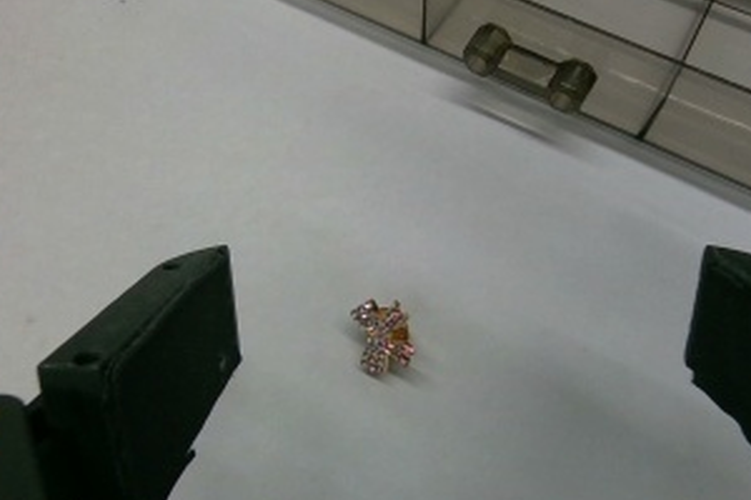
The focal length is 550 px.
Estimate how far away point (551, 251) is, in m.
0.140
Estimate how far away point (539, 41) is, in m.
0.144
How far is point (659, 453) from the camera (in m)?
0.118
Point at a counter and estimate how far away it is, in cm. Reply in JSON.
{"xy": [71, 123], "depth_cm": 15.5}
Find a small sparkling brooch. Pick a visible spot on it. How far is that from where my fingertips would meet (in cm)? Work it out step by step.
Where the fingertips would meet: pixel (454, 276), depth ≈ 11.2 cm
Small sparkling brooch: pixel (384, 336), depth ≈ 12.1 cm
Ahead = object depth − fingertip depth = 12.1 − 11.2 = 0.9 cm
Right of the fingertips ≈ -1.5 cm
Down from the fingertips ≈ 1.4 cm
Distance = √(ahead² + right² + down²) = √(0.9² + (-1.5)² + 1.4²) = 2.2 cm
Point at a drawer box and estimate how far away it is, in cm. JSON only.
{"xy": [684, 73], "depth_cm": 12.8}
